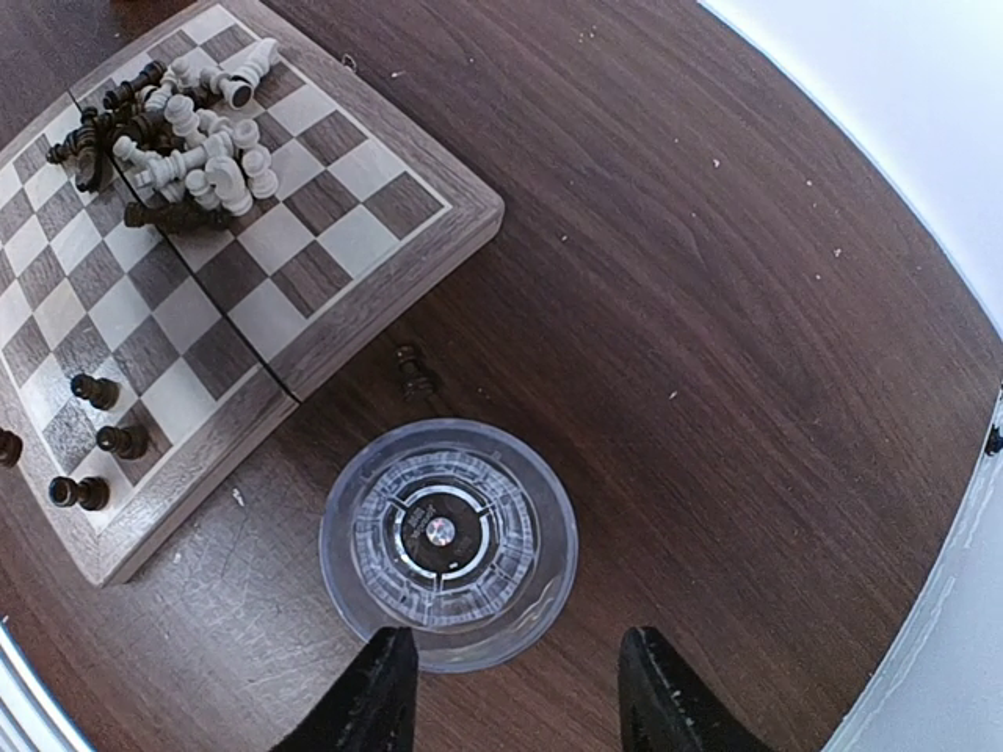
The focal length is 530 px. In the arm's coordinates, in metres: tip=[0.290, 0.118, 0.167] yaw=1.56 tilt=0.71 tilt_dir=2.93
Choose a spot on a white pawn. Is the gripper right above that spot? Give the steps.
White pawn: pixel (262, 180)
Spot straight below the gripper: (461, 577)
Offset right in the picture ~ -0.106 m
Offset up in the picture ~ 0.186 m
Picture right, in the arm's axes = (cos(yaw), sin(yaw)) = (cos(1.56), sin(1.56)) = (0.011, 1.000)
Picture up, in the arm's axes = (-sin(yaw), cos(yaw)) = (-1.000, 0.011)
Move = offset right * picture right + offset up * picture up = -0.106 * (0.011, 1.000) + 0.186 * (-1.000, 0.011) = (-0.187, -0.104) m
Goal = tip + move = (0.290, 0.118) + (-0.187, -0.104) = (0.103, 0.014) m
Distance to move = sqrt((-0.187)**2 + (-0.104)**2) = 0.214 m
Lined up (within 0.02 m)? 0.214 >= 0.02, so no
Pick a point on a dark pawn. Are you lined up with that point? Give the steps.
Dark pawn: pixel (99, 392)
Spot straight below the gripper: (461, 577)
Offset right in the picture ~ -0.176 m
Offset up in the picture ~ 0.075 m
Picture right, in the arm's axes = (cos(yaw), sin(yaw)) = (cos(1.56), sin(1.56)) = (0.011, 1.000)
Picture up, in the arm's axes = (-sin(yaw), cos(yaw)) = (-1.000, 0.011)
Move = offset right * picture right + offset up * picture up = -0.176 * (0.011, 1.000) + 0.075 * (-1.000, 0.011) = (-0.077, -0.175) m
Goal = tip + move = (0.290, 0.118) + (-0.077, -0.175) = (0.213, -0.057) m
Distance to move = sqrt((-0.077)**2 + (-0.175)**2) = 0.191 m
Lined up (within 0.02 m)? 0.191 >= 0.02, so no
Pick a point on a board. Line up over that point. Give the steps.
Board: pixel (217, 328)
Spot straight below the gripper: (461, 577)
Offset right in the picture ~ -0.120 m
Offset up in the picture ~ 0.112 m
Picture right, in the arm's axes = (cos(yaw), sin(yaw)) = (cos(1.56), sin(1.56)) = (0.011, 1.000)
Picture up, in the arm's axes = (-sin(yaw), cos(yaw)) = (-1.000, 0.011)
Move = offset right * picture right + offset up * picture up = -0.120 * (0.011, 1.000) + 0.112 * (-1.000, 0.011) = (-0.113, -0.119) m
Goal = tip + move = (0.290, 0.118) + (-0.113, -0.119) = (0.177, -0.001) m
Distance to move = sqrt((-0.113)**2 + (-0.119)**2) = 0.164 m
Lined up to begin with (within 0.02 m)? 0.164 >= 0.02, so no
